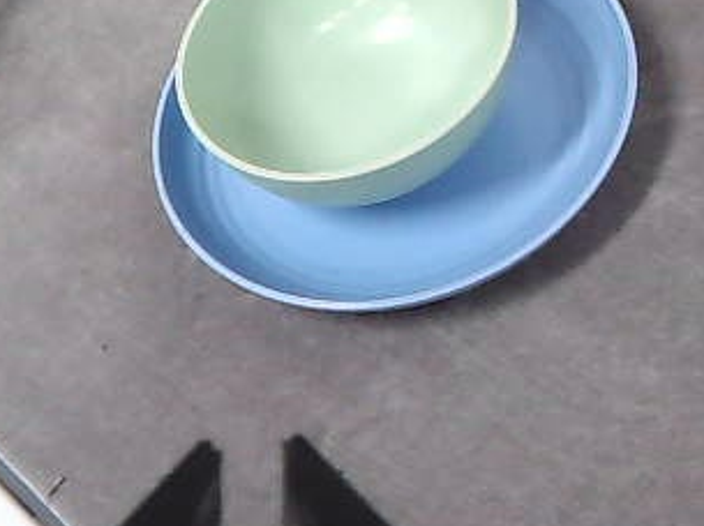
Compute the depth of the point at column 365, row 169 in camera coordinates.
(A) 365mm (B) 655mm

A

Which sits closer to the camera, the point at column 47, row 158 or the plate at column 541, row 160, in this frame?
(A) the point at column 47, row 158 (B) the plate at column 541, row 160

B

Under 900mm from the camera, the bowl at column 345, row 56?
(A) No (B) Yes

B

The point at column 70, row 289 — depth?
(A) 445mm (B) 681mm

A

What is the distance between the camera and the point at column 5, row 1?
(A) 279mm (B) 549mm

B

Judging from the image, how far is the plate at column 541, row 160 from the point at column 47, row 158?
(A) 724mm (B) 231mm (C) 409mm

B

